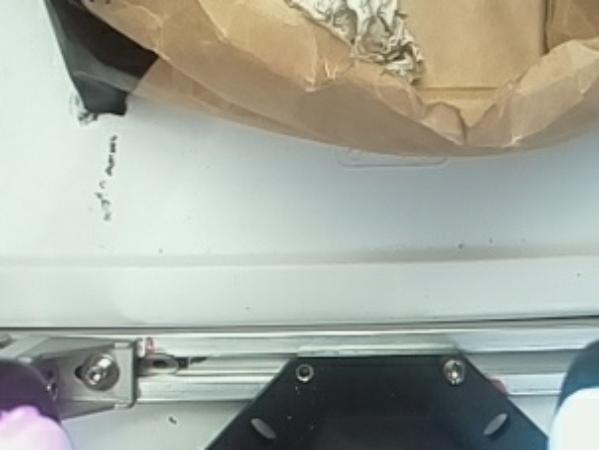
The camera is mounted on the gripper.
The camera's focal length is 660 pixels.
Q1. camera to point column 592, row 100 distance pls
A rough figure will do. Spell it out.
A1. Sixteen centimetres.

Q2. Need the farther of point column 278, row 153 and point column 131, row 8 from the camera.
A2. Point column 278, row 153.

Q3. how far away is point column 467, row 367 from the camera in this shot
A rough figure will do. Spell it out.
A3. Twenty-seven centimetres.

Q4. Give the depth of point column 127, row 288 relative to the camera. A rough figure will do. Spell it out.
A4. Twenty-eight centimetres.

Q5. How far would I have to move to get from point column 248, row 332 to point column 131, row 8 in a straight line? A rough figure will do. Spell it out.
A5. Fifteen centimetres.

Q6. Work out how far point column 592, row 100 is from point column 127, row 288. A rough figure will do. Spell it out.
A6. Twenty centimetres.

